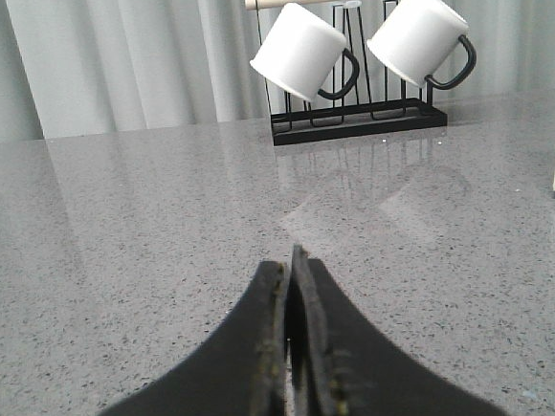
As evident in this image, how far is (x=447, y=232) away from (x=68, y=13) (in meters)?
0.673

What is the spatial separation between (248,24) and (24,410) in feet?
2.101

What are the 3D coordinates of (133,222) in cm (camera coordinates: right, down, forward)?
(-12.9, 1.3, 42.6)

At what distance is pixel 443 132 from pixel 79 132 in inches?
23.16

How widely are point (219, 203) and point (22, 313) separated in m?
0.186

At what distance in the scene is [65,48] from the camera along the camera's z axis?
29.50 inches

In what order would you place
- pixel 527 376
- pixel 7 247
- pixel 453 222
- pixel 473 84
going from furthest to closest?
pixel 473 84 > pixel 7 247 > pixel 453 222 > pixel 527 376

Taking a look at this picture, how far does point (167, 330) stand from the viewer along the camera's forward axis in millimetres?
274

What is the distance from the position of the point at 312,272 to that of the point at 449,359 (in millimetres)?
146

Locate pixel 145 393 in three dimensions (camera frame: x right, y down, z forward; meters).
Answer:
(-0.017, 0.024, 0.063)

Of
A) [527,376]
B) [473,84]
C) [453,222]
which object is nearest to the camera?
[527,376]

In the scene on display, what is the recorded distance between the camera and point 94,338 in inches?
10.86

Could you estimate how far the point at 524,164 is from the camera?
0.443m

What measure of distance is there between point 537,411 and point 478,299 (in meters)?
0.078

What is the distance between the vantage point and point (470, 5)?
0.726 meters

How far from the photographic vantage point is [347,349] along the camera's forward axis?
0.252 feet

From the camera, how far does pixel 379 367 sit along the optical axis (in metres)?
0.071

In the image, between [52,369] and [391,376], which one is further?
[52,369]

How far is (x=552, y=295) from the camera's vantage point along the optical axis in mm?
260

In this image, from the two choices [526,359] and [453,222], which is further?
[453,222]

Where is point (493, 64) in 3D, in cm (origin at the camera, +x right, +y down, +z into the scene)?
(35.2, -23.4, 75.4)

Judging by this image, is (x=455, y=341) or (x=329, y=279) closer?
(x=329, y=279)

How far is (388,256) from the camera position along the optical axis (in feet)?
1.044
